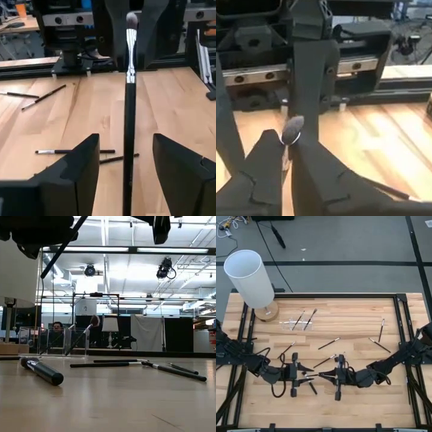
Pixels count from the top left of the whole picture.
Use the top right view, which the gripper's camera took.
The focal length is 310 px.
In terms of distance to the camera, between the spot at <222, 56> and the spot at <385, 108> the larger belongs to the spot at <385, 108>.
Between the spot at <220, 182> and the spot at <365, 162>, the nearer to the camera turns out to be the spot at <220, 182>.
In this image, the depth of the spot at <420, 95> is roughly 64.4 centimetres.
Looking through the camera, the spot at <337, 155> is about 46.1 centimetres away.
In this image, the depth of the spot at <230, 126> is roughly 15.6 centimetres.
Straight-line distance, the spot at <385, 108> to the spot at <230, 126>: 47.6 centimetres.
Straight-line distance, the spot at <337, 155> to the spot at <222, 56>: 30.0 centimetres.
